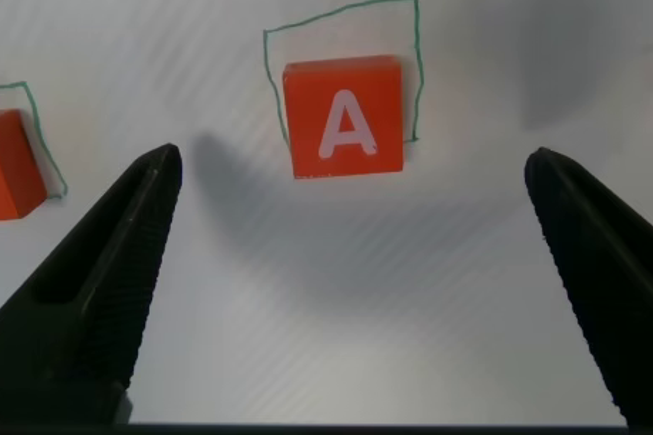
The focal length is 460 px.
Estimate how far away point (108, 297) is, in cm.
8.2
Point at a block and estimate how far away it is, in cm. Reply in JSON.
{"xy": [346, 115], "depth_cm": 11.8}
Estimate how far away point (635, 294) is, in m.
0.079
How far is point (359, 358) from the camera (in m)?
0.168
